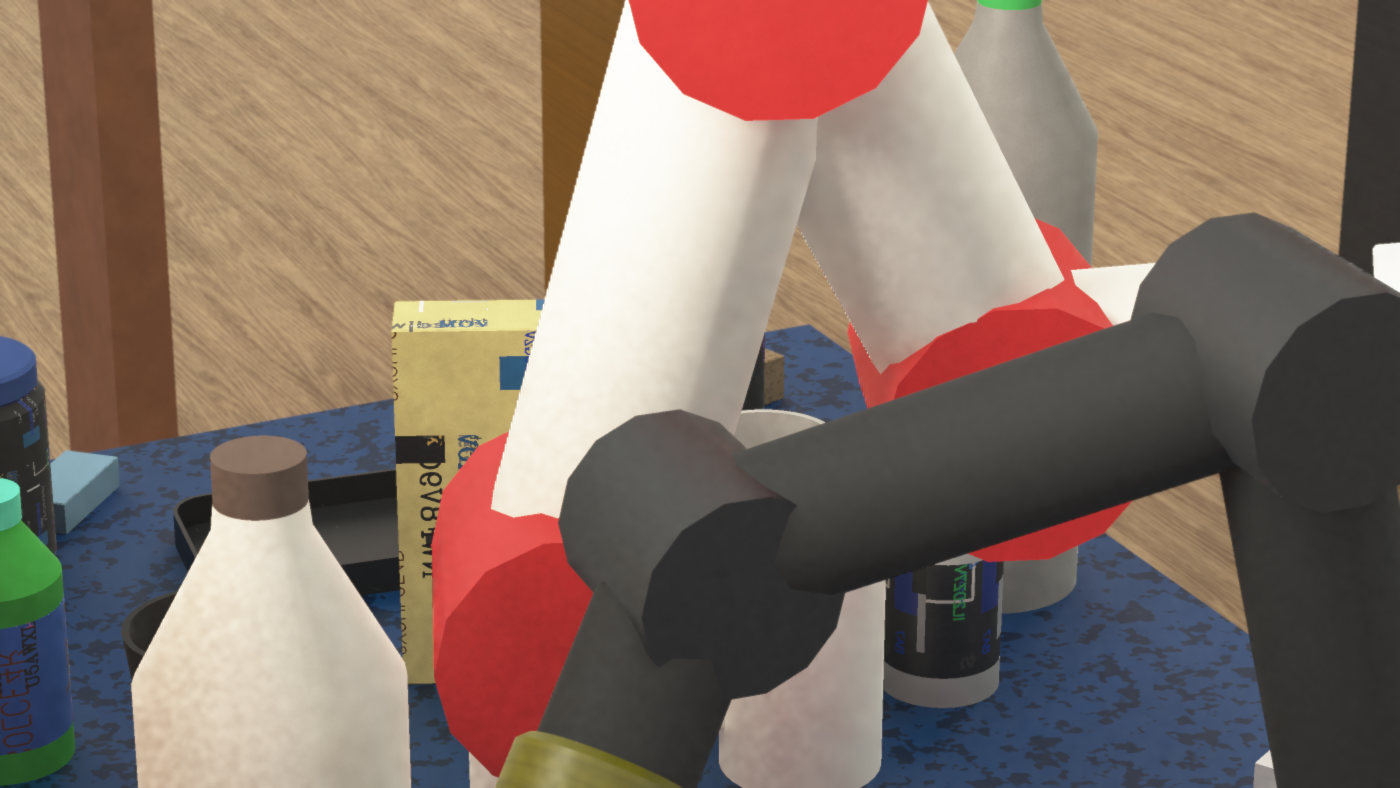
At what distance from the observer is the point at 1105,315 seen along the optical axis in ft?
4.221

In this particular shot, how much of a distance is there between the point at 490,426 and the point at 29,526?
10.84 inches

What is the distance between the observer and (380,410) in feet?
6.293

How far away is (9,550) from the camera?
1498mm

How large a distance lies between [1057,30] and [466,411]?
3533 mm

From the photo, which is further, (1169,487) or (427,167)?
(427,167)

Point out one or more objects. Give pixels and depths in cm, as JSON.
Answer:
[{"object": "block", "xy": [81, 486], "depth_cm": 177.9}]

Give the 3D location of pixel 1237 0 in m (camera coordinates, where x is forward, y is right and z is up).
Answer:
(5.145, 0.798, 0.584)

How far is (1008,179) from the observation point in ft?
4.137

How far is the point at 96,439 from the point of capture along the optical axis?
3350 mm

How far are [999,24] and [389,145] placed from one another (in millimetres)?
2962

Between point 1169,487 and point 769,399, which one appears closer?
point 1169,487

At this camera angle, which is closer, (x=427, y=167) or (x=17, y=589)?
(x=17, y=589)

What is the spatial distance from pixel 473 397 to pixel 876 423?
0.568 meters

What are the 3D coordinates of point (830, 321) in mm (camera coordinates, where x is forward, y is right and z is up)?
(3931, 148, 82)

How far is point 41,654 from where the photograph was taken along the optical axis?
1511mm

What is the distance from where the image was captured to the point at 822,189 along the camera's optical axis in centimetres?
122.1

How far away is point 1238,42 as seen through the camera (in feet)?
16.227
